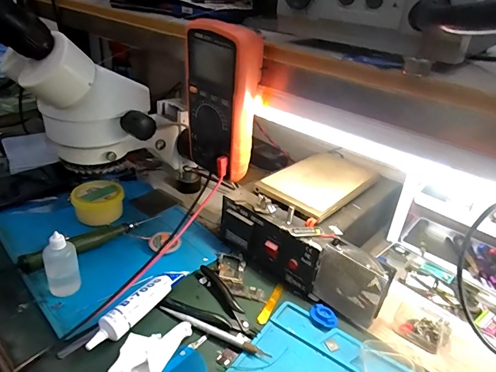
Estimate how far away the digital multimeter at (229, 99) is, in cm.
44.0
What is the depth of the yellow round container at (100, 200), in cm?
59.0
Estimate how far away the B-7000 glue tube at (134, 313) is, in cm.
42.9
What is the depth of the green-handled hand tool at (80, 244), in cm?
52.8
